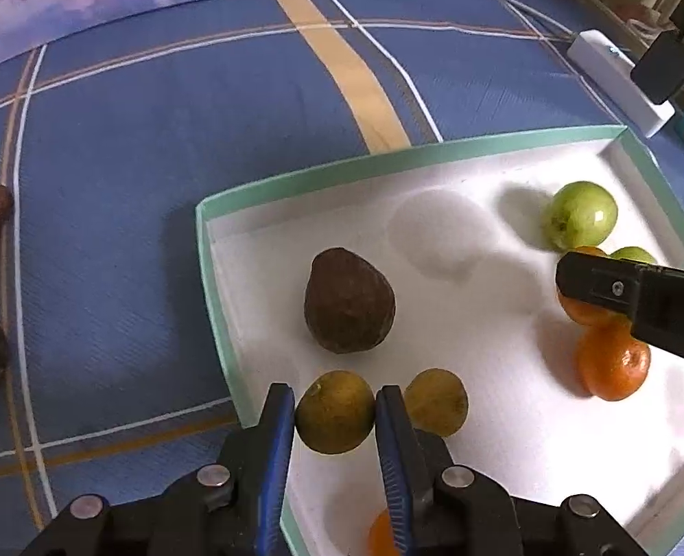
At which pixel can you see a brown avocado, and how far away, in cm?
(349,299), 15.3 cm

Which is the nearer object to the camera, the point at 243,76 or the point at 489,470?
the point at 489,470

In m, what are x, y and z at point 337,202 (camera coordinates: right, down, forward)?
(-0.002, -0.035, 0.197)

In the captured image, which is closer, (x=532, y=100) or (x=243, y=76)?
(x=243, y=76)

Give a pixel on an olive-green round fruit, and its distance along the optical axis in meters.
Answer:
(335, 412), 0.115 meters

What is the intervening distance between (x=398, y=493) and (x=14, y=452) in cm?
16.6

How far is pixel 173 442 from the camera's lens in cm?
14.8

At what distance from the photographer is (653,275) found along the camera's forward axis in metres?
0.103

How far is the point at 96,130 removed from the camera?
199 mm

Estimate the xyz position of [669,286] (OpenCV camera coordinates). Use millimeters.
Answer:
(91, 2, 91)

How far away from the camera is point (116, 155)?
0.639ft

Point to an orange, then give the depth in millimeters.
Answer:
(612, 361), 159 millimeters

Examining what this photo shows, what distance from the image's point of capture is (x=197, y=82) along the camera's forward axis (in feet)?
0.733

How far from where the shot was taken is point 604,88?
31.2 cm

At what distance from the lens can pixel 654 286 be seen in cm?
9.9

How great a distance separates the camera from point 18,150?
18.6 cm

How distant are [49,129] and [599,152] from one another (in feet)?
1.213

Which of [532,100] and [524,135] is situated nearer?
[524,135]

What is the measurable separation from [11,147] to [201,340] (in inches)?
6.95

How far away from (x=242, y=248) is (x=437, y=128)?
135 millimetres
